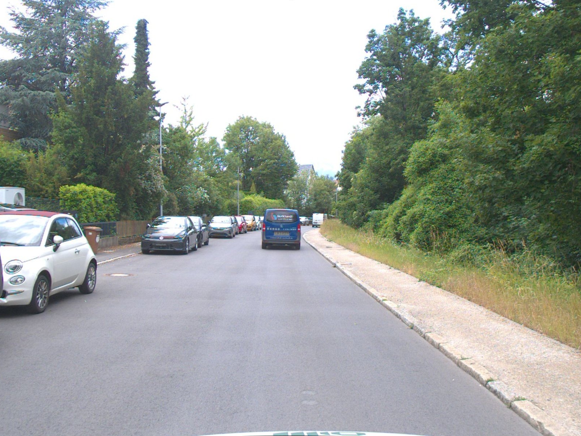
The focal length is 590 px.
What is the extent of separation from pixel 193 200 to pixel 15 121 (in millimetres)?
13901

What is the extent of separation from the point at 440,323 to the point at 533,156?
612cm

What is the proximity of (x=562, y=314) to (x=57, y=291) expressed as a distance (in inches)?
299

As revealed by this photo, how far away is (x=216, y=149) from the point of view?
205ft

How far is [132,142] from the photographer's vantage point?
26.2m

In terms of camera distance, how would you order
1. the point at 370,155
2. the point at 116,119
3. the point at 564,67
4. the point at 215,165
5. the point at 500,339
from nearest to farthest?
the point at 500,339 < the point at 564,67 < the point at 116,119 < the point at 370,155 < the point at 215,165

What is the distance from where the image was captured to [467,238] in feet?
80.0

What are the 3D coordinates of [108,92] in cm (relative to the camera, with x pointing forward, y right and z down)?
(2637, -819, -537)

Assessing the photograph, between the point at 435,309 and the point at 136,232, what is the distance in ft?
70.8

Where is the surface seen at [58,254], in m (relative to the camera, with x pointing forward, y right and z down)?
(9.53, -3.78, 0.56)

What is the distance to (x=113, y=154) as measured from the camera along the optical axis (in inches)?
1051

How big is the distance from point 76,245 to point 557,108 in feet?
33.7

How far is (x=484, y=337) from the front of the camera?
7.43 metres

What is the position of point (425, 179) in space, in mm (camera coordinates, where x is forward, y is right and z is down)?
(26455, 6088, -1643)

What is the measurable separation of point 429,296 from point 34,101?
3410 centimetres

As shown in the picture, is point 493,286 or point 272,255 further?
point 272,255

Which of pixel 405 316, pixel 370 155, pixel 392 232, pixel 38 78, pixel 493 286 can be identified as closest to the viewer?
pixel 405 316

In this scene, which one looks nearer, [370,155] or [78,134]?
[78,134]

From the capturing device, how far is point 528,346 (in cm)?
684

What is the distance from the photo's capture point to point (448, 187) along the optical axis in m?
25.8

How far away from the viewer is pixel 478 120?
17.1m

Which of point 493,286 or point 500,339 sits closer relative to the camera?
point 500,339

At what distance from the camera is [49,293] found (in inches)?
363
